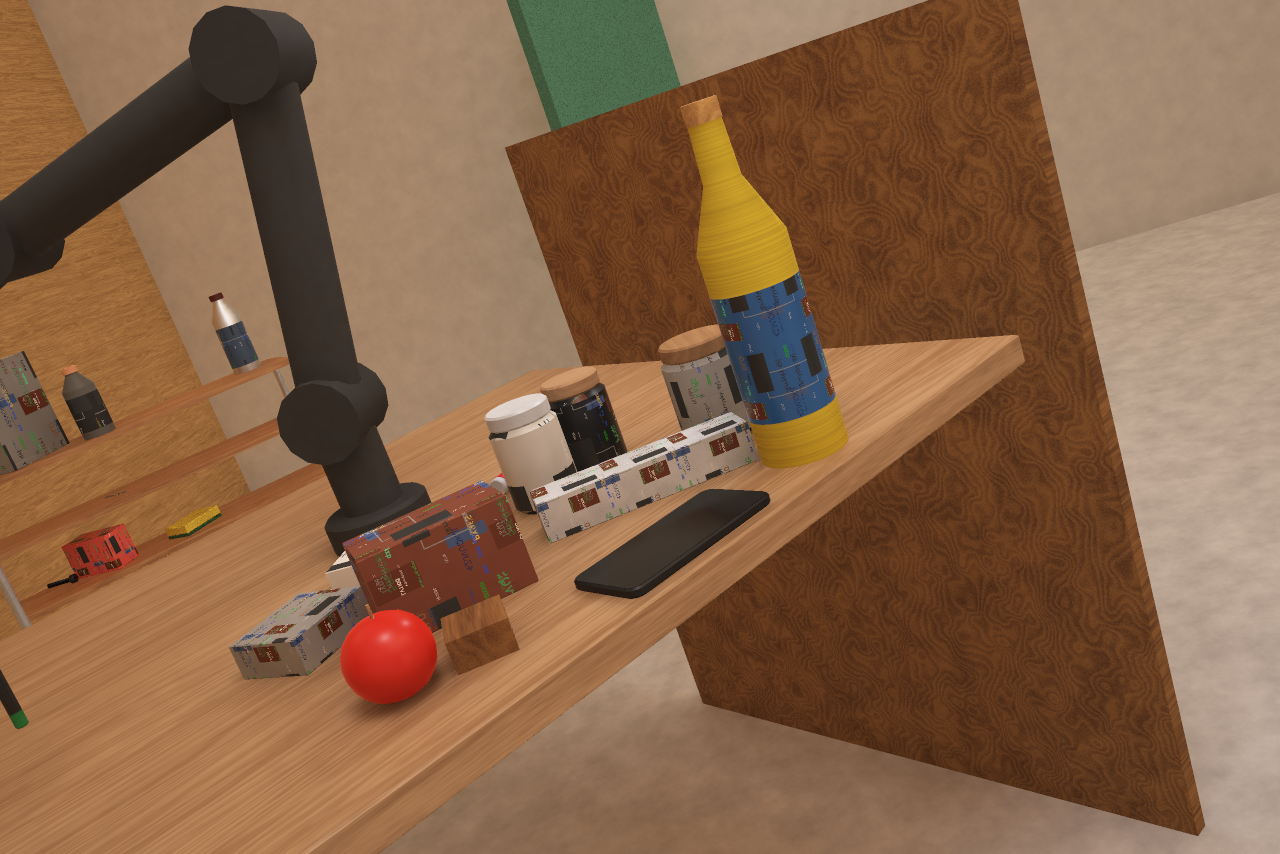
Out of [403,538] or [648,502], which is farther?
[648,502]

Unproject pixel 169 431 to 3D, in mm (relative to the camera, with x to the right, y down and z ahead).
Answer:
(-1777, 17, 4273)

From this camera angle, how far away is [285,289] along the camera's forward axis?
1.032 meters

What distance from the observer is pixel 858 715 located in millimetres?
1640

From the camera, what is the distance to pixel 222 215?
4324mm

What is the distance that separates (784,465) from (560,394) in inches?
9.54

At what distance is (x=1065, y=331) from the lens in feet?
3.755

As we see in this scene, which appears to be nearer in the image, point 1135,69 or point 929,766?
point 929,766

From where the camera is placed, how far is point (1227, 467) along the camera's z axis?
2.106 metres

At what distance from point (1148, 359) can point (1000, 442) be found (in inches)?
68.12

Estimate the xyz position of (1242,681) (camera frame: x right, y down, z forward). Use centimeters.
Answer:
(81.0, 34.2, 152.2)

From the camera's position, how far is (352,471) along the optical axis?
108.1 cm

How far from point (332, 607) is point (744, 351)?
0.384 meters

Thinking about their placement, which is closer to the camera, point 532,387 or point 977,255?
point 977,255

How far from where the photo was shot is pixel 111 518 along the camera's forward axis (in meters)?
3.839

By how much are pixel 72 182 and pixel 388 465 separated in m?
0.396

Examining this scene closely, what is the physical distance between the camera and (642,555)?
838 mm
